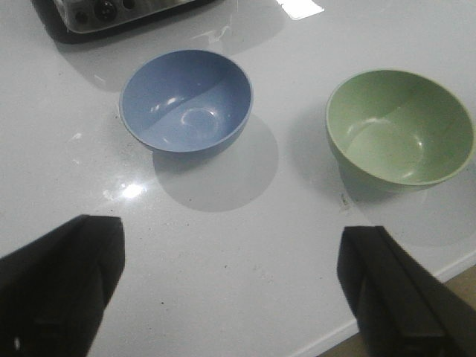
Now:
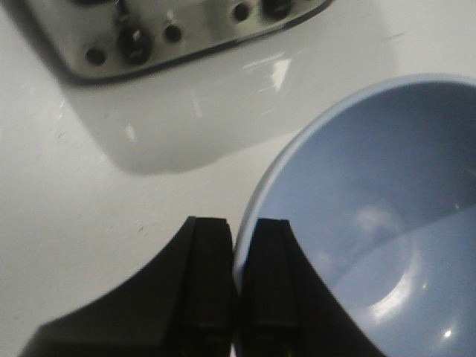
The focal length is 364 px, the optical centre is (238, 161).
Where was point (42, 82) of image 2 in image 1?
[48, 48]
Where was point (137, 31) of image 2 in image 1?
[108, 2]
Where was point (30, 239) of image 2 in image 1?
[37, 131]
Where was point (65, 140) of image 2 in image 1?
[62, 77]
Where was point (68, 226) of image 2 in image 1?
[63, 122]
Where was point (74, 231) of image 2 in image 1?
[66, 124]
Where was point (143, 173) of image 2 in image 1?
[113, 90]
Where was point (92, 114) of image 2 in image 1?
[80, 62]
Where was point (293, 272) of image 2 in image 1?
on the gripper
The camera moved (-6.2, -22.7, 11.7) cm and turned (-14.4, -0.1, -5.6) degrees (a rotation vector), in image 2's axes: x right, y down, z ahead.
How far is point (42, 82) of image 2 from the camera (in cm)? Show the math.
Match in image 1: (48, 48)
Lens distortion: small
Corrected for the turn = (48, 48) rotated by (14.4, 0.1, 5.6) degrees = (43, -85)
Parallax in y = -85 - 82 = -167 px
Pixels from centre = -85 - 161 = -246 px
Depth = (focal length * move down - pixels from centre * move ahead) / parallax = (364 * (-22.7) - (-246) * 11.7) / (-167) = (-8262.8 - (-2878.2)) / (-167) = -5384.6 / (-167) = 32.2 cm
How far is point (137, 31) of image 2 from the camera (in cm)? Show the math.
Match in image 1: (108, 2)
Lens distortion: small
Corrected for the turn = (108, 2) rotated by (14.4, 0.1, 5.6) degrees = (111, -138)
Parallax in y = -138 - 31 = -169 px
Pixels from centre = -138 - 161 = -299 px
Depth = (focal length * move down - pixels from centre * move ahead) / parallax = (364 * (-22.7) - (-299) * 11.7) / (-169) = (-8262.8 - (-3498.3)) / (-169) = -4764.5 / (-169) = 28.2 cm
